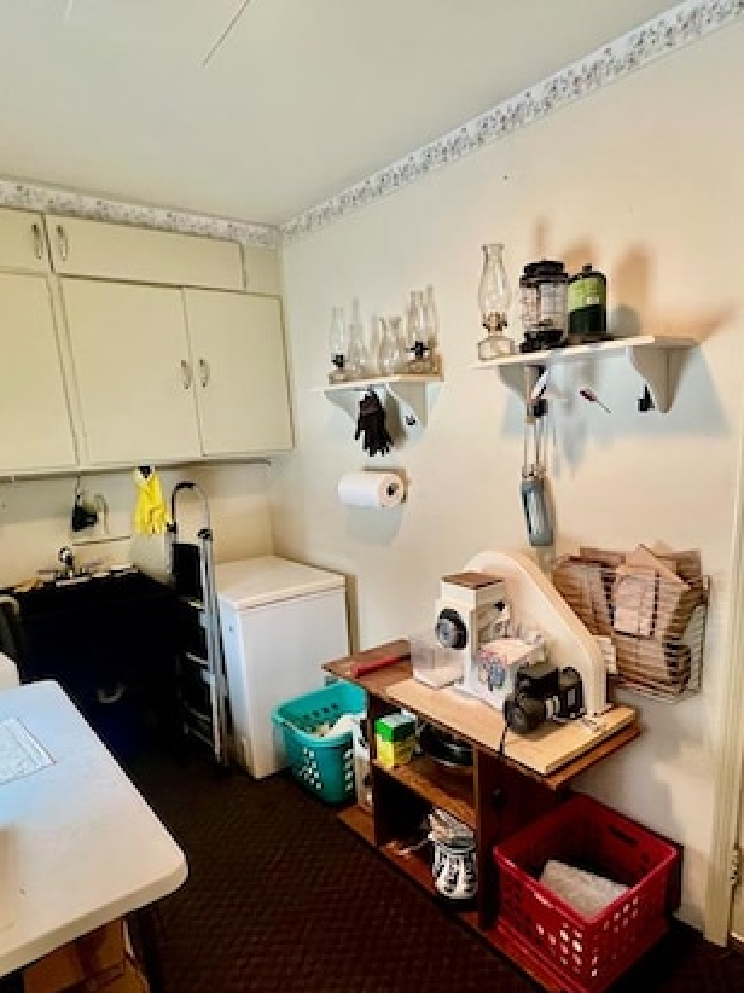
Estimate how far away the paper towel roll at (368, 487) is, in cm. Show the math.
Edge pixels: (337, 488), (408, 490)
Real size ≈ 26.8 cm
Size in the image = √((408 - 337)² + (490 - 488)²) = 71 px
Focal length ≈ 630 px
Distance from the camera = focal length · real size / size in the image = 630 · 26.8 / 71 = 237.8 cm
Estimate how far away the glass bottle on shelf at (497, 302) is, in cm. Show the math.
Edge pixels: (496, 243), (495, 359)
Real size ≈ 33.0 cm
Size in the image = √((496 - 495)² + (359 - 243)²) = 116 px
Distance from the camera = focal length · real size / size in the image = 630 · 33.0 / 116 = 179.2 cm
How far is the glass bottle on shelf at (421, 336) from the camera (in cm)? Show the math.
Edge pixels: (421, 289), (425, 374)
Real size ≈ 28.6 cm
Size in the image = √((425 - 421)² + (374 - 289)²) = 85 px
Distance from the camera = focal length · real size / size in the image = 630 · 28.6 / 85 = 212.0 cm
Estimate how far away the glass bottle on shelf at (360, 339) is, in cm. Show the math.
Edge pixels: (357, 301), (361, 379)
Real size ≈ 29.8 cm
Size in the image = √((361 - 357)² + (379 - 301)²) = 78 px
Distance from the camera = focal length · real size / size in the image = 630 · 29.8 / 78 = 240.7 cm
